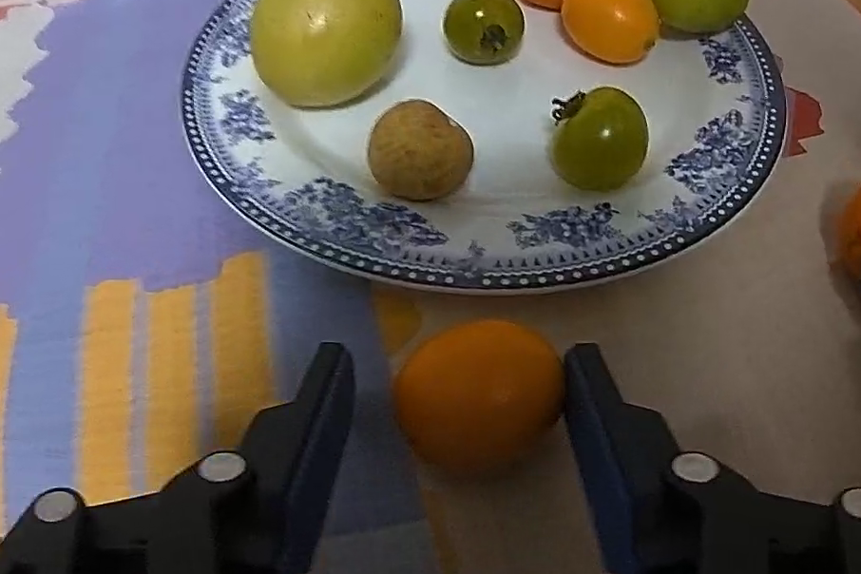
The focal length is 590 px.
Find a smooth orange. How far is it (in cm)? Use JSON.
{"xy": [482, 389], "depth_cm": 10.5}
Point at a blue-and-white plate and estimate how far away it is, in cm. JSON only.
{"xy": [286, 166], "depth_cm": 16.4}
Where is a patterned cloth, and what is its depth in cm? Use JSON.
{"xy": [28, 299], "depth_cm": 14.4}
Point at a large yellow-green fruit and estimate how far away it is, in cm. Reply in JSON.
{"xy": [323, 28], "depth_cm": 16.1}
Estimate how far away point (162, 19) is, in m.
0.23
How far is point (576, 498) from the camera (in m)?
0.12
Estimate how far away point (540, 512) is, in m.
0.11
